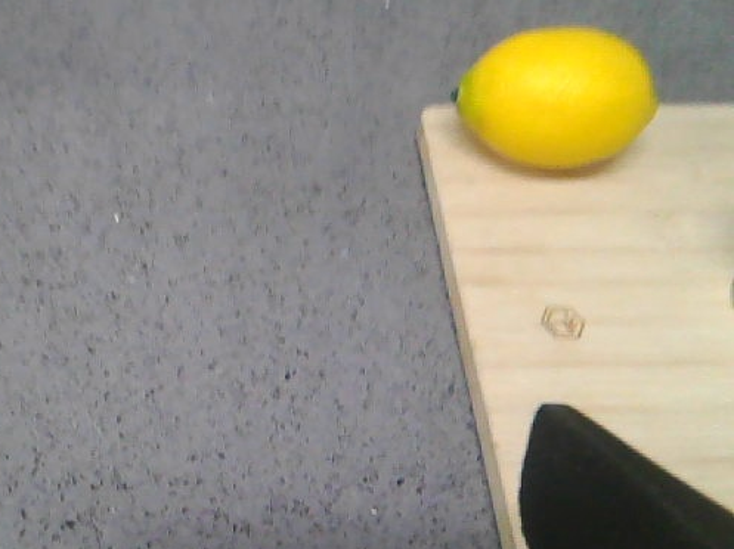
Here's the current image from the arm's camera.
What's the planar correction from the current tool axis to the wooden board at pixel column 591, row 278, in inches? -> Right: 5.8 inches; down: 2.2 inches.
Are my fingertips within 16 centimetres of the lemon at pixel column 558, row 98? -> No.
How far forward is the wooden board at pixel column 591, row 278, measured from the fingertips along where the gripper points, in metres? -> 0.198 metres.
